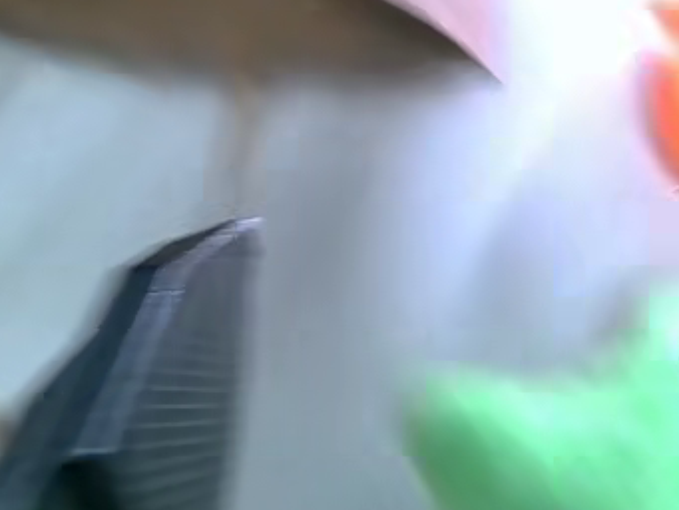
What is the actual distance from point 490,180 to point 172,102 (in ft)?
0.279

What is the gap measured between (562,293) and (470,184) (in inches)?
1.40

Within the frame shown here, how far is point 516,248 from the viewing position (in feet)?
0.620

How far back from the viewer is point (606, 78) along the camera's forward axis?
8.03 inches

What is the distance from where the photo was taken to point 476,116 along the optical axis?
7.96 inches

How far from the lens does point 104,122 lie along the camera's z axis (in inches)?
8.14

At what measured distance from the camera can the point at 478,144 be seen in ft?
0.654

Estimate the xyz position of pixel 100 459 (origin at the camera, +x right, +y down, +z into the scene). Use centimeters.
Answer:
(-1.8, 1.6, 6.5)

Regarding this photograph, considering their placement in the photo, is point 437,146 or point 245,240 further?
point 437,146

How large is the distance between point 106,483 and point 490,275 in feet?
0.434

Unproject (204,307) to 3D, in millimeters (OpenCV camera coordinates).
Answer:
(-14, 5, 86)

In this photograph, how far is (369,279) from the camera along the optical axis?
185 mm

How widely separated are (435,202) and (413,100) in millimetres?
30

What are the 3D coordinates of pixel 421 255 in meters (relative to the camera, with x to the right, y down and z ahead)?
(0.020, 0.000, 0.188)

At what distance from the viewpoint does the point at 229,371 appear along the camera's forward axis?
92 mm

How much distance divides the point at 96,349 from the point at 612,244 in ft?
0.474

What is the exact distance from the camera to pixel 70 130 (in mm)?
206

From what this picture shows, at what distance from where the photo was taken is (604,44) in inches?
8.17
